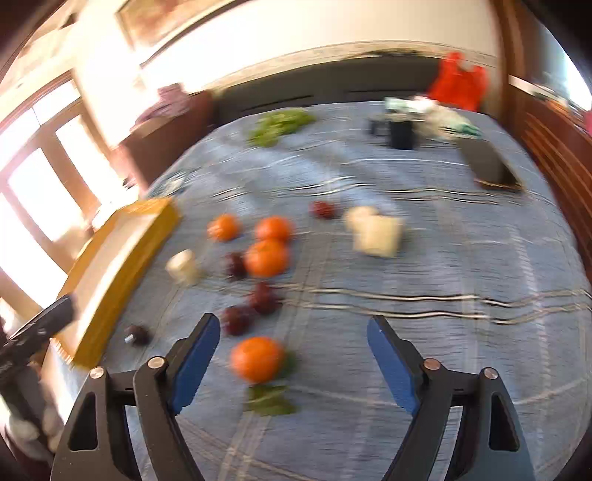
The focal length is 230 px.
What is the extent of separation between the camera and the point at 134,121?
3.678 ft

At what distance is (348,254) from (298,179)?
0.521ft

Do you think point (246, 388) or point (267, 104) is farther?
point (267, 104)

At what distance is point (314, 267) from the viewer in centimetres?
21.7

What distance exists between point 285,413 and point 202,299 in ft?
0.484

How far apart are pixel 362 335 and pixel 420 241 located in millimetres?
108

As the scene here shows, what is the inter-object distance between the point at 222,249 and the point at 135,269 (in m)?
0.144

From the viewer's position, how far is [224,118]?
1.454 m

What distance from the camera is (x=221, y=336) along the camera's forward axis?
0.193 metres

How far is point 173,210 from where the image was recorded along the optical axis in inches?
13.20

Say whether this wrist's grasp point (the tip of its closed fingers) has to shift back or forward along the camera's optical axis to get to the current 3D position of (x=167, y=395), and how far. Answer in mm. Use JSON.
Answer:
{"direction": "back", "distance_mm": 74}

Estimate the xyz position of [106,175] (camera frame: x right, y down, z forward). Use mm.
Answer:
(-2647, -1130, 2263)

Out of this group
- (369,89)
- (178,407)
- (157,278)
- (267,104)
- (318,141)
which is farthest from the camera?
(267,104)

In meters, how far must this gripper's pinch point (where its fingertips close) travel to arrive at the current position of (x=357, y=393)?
0.074

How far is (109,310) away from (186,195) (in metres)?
0.271

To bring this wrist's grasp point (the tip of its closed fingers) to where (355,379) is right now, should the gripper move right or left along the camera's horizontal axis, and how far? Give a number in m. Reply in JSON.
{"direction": "right", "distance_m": 0.044}

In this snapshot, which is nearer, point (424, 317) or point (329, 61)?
point (424, 317)

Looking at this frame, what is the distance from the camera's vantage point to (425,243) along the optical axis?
0.627 ft

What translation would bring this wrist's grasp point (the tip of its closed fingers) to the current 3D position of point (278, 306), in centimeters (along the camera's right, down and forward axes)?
(-1.4, 0.9, 6.7)

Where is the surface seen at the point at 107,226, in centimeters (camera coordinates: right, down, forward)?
(-42.1, -6.7, 38.9)

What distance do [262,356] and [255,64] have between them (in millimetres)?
1925

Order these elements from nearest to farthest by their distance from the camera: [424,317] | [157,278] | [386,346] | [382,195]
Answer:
[386,346], [424,317], [382,195], [157,278]

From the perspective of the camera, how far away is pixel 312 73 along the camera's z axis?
110.2cm

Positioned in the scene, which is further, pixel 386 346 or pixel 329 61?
pixel 329 61

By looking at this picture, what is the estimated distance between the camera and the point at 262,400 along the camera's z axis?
0.147 m

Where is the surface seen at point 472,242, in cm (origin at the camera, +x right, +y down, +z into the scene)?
(17.6, -1.2, 17.1)

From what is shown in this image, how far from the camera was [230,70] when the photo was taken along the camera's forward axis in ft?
4.420
